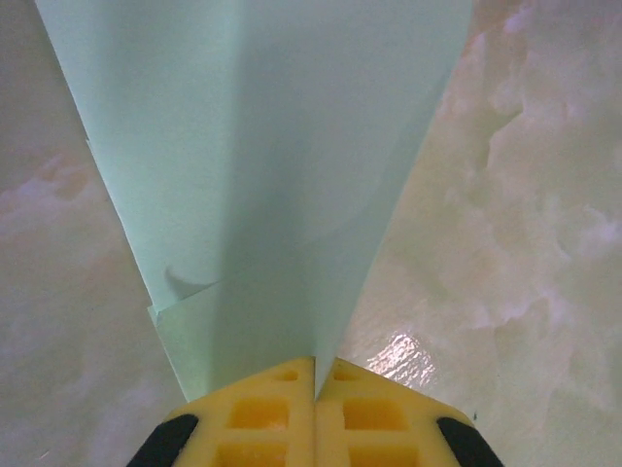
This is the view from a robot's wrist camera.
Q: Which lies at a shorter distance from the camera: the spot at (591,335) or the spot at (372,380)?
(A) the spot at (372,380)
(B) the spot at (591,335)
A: A
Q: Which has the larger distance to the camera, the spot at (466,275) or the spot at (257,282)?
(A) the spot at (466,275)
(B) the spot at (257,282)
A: A
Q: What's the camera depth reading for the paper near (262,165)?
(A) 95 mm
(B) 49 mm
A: A
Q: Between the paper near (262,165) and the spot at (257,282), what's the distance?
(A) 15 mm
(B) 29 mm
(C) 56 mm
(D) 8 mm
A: B
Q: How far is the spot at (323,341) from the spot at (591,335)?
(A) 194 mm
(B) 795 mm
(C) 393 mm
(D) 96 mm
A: D
